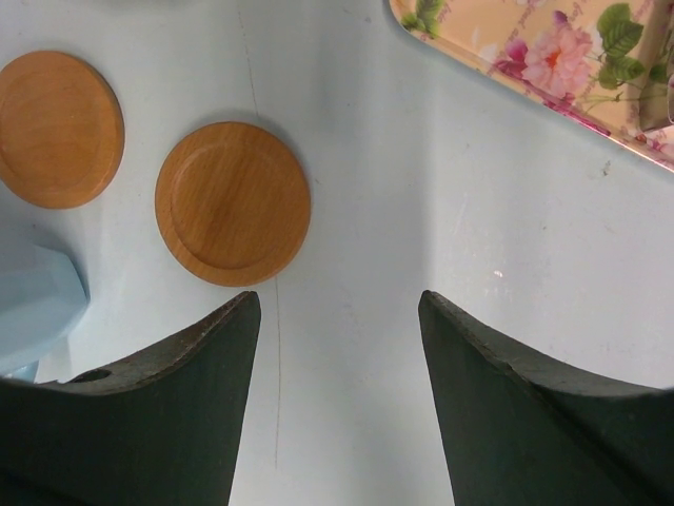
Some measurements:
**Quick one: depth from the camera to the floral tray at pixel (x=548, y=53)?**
0.192 meters, roughly.

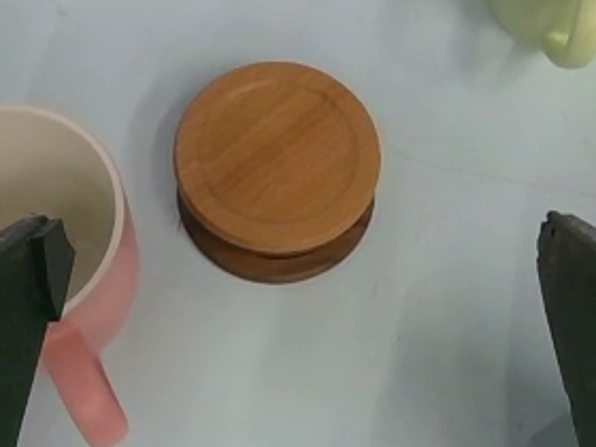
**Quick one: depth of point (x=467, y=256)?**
0.382 meters, roughly.

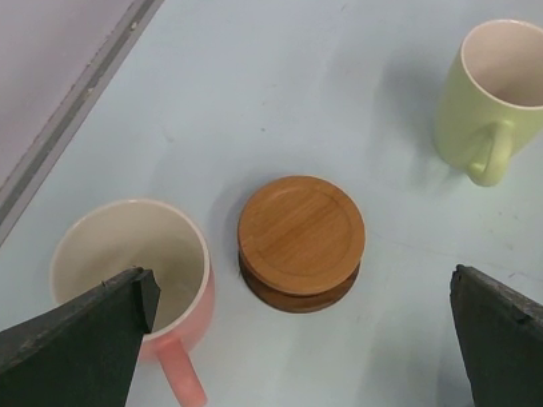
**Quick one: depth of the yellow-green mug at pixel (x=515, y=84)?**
0.396 meters, roughly.

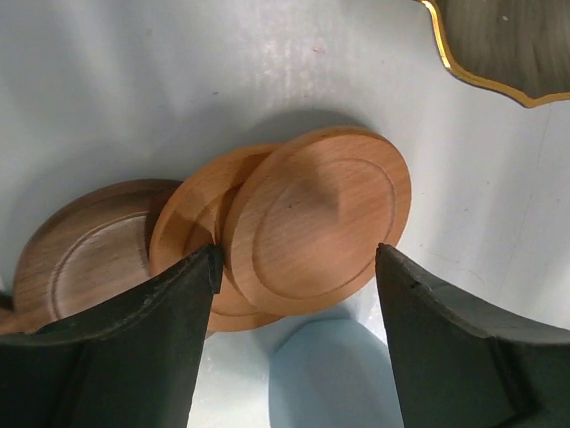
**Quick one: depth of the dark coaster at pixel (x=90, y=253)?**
0.143 meters, roughly.

